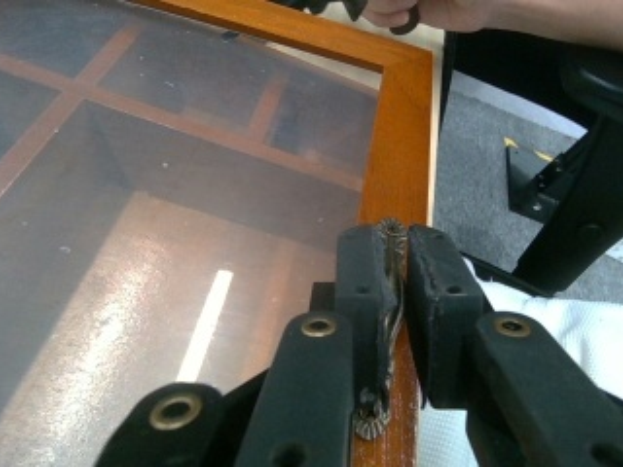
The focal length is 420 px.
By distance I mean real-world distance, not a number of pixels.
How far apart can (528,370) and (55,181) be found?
200mm

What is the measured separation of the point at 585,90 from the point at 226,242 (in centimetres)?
26.4

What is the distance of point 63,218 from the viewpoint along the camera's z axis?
0.607ft

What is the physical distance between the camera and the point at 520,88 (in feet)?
4.79

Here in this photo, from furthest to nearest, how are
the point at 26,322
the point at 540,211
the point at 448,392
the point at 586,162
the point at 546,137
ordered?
the point at 546,137 > the point at 540,211 > the point at 586,162 > the point at 26,322 > the point at 448,392

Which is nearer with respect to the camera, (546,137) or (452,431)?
(452,431)

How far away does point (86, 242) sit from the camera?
7.13 inches

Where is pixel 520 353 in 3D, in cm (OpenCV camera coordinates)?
(3.2, 1.8, 6.2)

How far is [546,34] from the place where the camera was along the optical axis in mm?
295

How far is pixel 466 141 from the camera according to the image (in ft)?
4.77

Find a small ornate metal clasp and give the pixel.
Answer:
(372, 417)

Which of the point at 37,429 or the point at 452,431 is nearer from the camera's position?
the point at 37,429

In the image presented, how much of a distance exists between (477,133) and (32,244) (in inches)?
61.13

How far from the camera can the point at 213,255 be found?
0.18 m

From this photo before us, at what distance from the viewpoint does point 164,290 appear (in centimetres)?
17.4

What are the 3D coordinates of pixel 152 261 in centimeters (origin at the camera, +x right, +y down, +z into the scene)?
(-6.5, 1.2, 18.0)

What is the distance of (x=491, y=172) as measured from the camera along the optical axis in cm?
140.2

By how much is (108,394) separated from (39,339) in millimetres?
33
